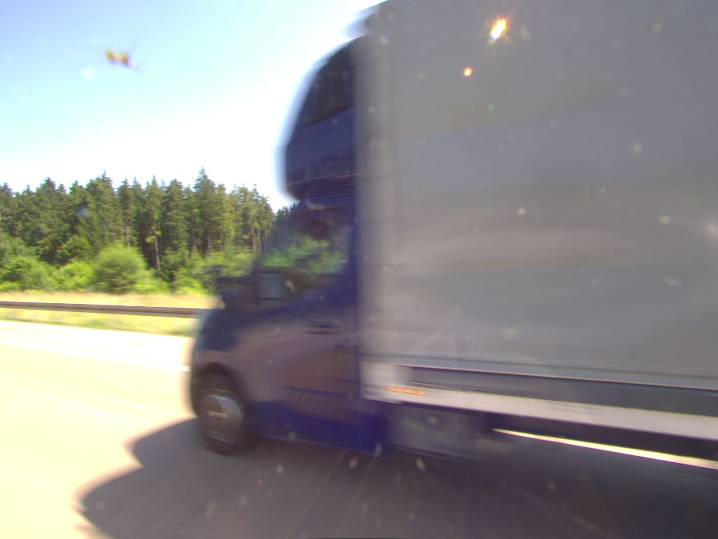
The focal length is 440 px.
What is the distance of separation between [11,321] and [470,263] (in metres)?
20.1

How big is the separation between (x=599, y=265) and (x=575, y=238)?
0.55ft

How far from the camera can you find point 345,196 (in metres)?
3.14

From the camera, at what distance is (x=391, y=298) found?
304 cm

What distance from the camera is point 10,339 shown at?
11.6m

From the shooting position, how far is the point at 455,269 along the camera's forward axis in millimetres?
2811

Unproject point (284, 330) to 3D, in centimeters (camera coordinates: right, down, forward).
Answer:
(-60, 47, 354)

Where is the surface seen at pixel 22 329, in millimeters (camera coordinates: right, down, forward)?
(-10735, 1854, 13995)

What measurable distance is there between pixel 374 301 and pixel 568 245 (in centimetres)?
134

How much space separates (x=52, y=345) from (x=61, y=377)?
445 cm

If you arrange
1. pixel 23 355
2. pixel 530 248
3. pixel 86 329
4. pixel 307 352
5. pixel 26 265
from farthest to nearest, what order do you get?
pixel 26 265, pixel 86 329, pixel 23 355, pixel 307 352, pixel 530 248

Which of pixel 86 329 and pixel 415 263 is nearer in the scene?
pixel 415 263

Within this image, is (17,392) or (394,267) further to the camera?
(17,392)

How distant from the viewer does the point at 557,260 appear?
7.20 feet

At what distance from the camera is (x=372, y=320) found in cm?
306

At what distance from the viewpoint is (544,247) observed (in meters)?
2.22

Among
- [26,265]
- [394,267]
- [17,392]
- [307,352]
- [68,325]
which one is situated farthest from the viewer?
[26,265]

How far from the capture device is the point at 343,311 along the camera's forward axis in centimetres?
312

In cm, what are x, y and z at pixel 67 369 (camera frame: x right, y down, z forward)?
(-504, 166, 758)

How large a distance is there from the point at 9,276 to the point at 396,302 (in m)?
81.2

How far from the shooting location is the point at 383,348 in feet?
9.60

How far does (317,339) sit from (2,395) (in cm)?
540

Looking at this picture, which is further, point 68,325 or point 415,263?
point 68,325
